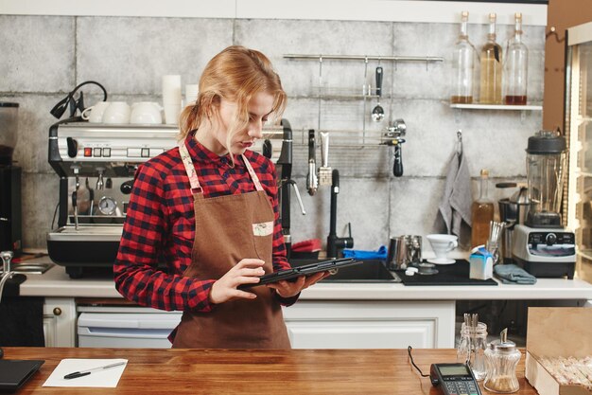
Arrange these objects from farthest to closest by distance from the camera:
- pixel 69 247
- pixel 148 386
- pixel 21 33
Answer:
pixel 21 33
pixel 69 247
pixel 148 386

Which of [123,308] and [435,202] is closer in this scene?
[123,308]

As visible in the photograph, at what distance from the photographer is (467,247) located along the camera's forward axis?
12.5 ft

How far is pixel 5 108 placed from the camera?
135 inches

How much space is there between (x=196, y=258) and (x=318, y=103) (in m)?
1.76

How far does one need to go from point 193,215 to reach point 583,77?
233cm

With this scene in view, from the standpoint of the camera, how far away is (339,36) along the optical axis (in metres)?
3.67

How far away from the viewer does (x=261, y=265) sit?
78.1 inches

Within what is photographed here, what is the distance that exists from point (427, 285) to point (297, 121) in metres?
1.10

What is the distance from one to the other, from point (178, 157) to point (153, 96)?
160 cm

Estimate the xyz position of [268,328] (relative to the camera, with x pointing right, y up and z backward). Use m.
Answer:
(-0.08, -0.37, -2.16)

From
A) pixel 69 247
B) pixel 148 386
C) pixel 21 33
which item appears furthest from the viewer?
pixel 21 33

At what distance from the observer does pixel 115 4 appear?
3.59 meters

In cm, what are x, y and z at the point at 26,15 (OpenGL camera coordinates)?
(-128, 86, -358)

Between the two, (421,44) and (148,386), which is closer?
(148,386)

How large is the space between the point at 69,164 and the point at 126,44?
29.8 inches

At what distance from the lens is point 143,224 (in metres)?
2.04

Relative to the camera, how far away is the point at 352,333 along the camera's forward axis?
3080 mm

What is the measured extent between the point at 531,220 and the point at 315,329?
111 centimetres

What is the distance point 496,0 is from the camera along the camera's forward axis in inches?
145

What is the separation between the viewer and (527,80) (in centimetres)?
375

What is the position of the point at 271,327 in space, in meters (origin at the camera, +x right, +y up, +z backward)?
(-0.07, -0.37, -2.17)

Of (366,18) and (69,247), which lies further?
(366,18)
